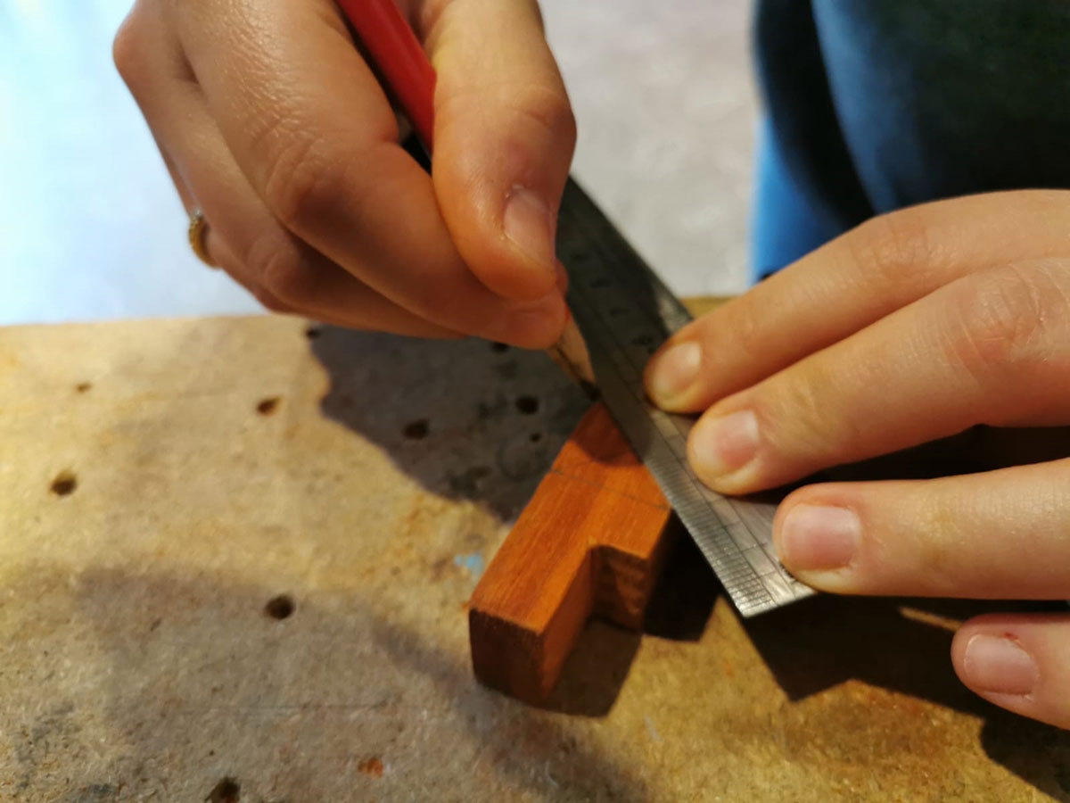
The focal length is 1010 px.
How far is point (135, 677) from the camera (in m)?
0.146
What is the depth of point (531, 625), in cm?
13.6
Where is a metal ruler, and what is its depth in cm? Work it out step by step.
Position in the image: (657, 434)
Edge pixels: (567, 186), (760, 610)
Span in the image = sqrt((760 - 567)^2 + (610 - 186)^2) = 466 px
Physical span ≈ 7.8 cm
Depth = focal length * physical span / span in the image = 1010 * 7.8 / 466 = 16.9 cm
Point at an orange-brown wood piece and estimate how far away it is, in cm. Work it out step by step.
Position in the image: (569, 561)
Edge pixels: (498, 687), (631, 451)
Span in the image = sqrt((631 - 498)^2 + (687 - 451)^2) = 271 px
Physical span ≈ 3.9 cm
Depth = focal length * physical span / span in the image = 1010 * 3.9 / 271 = 14.5 cm
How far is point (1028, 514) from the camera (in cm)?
13.1
